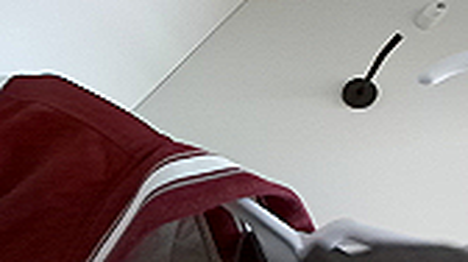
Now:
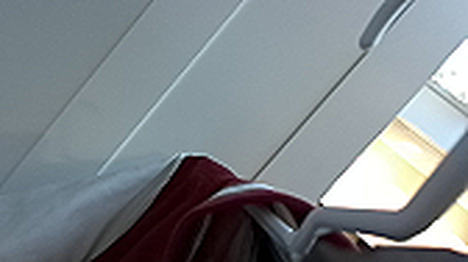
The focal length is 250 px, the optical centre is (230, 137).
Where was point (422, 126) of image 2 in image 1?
out of view
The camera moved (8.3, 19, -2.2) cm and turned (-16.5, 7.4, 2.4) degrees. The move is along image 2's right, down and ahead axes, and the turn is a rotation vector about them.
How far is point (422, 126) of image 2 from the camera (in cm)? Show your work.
In image 1: out of view, so can't triangulate
Depth ≈ 318.7 cm
